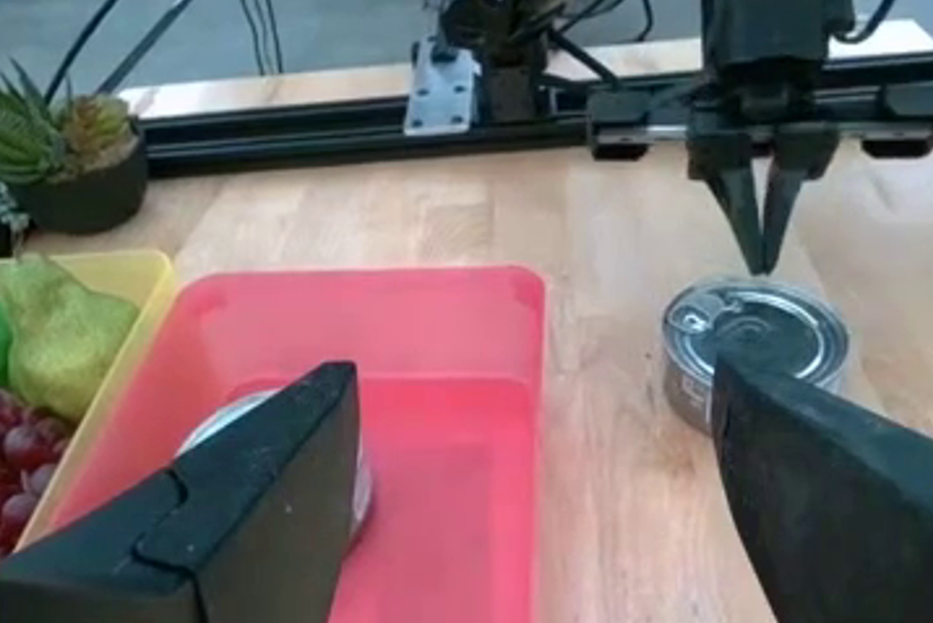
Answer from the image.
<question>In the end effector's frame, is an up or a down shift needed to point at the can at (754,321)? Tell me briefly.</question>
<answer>You'd move down.</answer>
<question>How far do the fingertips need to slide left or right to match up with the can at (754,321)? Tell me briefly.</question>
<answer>It's 133 mm to the right.</answer>
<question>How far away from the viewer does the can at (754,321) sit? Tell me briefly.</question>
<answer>403 mm, roughly.</answer>
